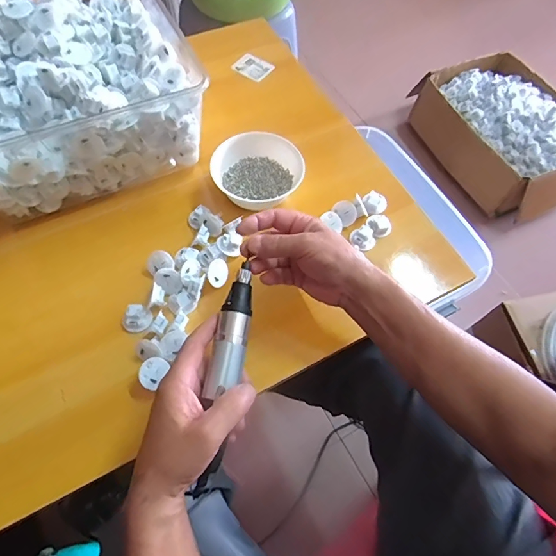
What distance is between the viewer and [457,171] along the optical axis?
1.143m

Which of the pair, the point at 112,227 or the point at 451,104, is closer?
the point at 112,227

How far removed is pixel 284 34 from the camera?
1.092m

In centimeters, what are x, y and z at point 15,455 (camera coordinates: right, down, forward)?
(-25.3, 17.1, 40.2)

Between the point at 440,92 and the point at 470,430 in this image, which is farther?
the point at 440,92

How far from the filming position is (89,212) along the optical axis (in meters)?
0.568

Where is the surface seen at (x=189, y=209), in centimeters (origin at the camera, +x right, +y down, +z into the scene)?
(-12.2, -9.5, 57.9)

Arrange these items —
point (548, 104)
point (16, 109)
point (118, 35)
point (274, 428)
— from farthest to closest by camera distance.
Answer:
point (548, 104) → point (274, 428) → point (118, 35) → point (16, 109)

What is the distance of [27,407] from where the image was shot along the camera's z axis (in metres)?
0.436

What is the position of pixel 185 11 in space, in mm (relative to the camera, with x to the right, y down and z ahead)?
(-230, -662, 1042)

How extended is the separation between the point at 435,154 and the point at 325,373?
867mm

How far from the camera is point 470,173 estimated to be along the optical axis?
3.622 ft

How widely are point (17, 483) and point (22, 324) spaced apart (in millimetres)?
175

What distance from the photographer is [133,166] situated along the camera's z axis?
0.519 meters

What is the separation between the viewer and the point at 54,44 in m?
0.491

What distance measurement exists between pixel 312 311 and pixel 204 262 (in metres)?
0.145

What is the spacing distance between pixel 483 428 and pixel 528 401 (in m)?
0.044

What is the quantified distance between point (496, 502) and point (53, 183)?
61.5cm

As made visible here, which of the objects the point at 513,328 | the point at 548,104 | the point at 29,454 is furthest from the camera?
the point at 548,104

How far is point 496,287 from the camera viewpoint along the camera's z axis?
104.6 cm

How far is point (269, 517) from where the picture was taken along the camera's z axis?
2.687ft

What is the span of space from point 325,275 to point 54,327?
1.076ft

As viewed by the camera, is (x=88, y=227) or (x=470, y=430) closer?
(x=470, y=430)
